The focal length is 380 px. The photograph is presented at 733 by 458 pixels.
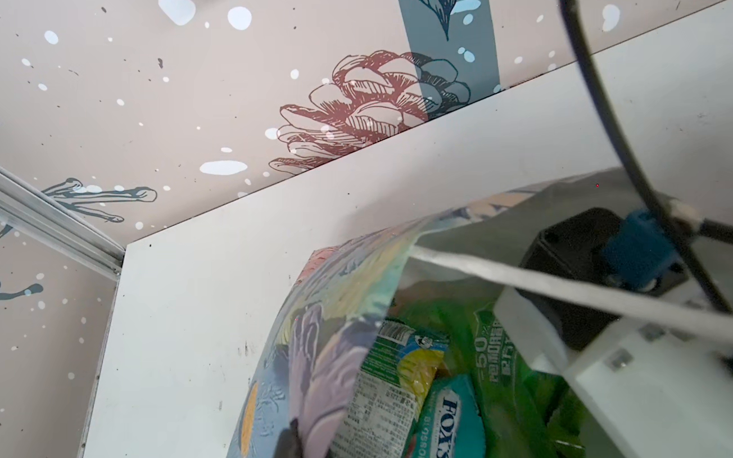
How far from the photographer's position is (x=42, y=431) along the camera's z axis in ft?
1.414

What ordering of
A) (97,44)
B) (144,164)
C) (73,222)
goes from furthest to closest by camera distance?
(73,222), (144,164), (97,44)

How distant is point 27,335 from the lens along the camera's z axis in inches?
17.41

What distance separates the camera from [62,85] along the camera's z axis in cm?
37.5

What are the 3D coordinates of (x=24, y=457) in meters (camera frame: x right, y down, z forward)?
(-0.426, 0.268, 0.404)

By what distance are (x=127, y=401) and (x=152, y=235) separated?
0.239m

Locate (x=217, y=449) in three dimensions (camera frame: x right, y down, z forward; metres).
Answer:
(-0.155, 0.215, 0.373)

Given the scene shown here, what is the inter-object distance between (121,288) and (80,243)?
0.321ft

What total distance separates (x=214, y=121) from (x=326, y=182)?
0.162 meters

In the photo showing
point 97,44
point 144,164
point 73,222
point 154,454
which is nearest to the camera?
point 97,44

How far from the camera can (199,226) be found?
1.762 ft

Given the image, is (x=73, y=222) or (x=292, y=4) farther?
(x=73, y=222)

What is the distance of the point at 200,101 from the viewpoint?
430 millimetres

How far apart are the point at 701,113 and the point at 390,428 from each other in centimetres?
38.8

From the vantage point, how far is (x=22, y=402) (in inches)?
16.44

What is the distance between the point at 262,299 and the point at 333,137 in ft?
0.723

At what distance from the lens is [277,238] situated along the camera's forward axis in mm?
482

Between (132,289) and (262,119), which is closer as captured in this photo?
(262,119)

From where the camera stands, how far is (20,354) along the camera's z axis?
429mm

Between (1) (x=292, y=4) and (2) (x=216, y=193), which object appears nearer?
(1) (x=292, y=4)

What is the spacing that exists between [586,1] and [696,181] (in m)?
0.203

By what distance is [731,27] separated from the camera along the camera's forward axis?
1.429ft

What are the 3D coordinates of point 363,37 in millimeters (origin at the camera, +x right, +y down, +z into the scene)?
(-6, -195, 419)
